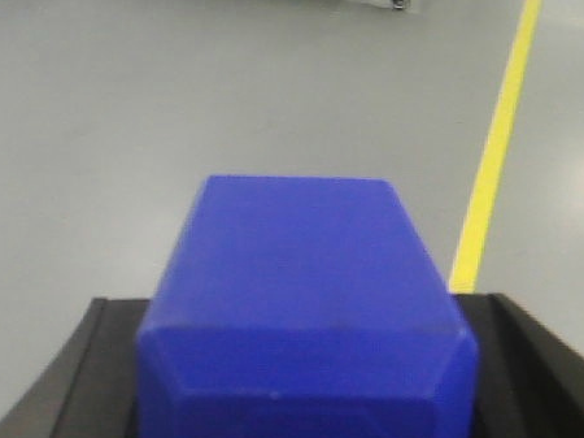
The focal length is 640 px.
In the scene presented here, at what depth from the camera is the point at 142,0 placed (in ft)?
6.434

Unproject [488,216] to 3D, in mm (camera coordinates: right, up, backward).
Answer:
(516, 7, -1692)

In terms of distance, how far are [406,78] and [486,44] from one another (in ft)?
1.491

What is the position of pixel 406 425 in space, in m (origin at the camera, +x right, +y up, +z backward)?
(0.013, -0.023, -0.075)

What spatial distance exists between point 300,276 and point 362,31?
2173mm

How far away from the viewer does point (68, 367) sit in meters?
0.092

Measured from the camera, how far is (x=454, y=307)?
0.292ft

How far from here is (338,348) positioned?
0.079 m

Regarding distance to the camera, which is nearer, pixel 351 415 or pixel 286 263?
pixel 351 415

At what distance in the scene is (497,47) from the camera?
6.933ft

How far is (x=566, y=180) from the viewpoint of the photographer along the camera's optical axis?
1738 mm

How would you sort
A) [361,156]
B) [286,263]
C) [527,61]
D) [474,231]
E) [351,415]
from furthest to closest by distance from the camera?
[527,61]
[474,231]
[361,156]
[286,263]
[351,415]

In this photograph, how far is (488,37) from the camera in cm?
217.0

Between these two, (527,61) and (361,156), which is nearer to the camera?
(361,156)

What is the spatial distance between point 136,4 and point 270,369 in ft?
6.529

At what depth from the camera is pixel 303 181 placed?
0.420ft

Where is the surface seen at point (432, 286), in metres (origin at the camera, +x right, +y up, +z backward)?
(0.020, -0.010, -0.093)

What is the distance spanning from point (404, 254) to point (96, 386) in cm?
4.9

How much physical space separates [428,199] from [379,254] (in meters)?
1.685

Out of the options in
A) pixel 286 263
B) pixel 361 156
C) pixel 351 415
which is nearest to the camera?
pixel 351 415

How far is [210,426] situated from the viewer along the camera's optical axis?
0.075 metres

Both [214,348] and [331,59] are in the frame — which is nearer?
[214,348]

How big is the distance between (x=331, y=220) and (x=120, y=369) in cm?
4.2
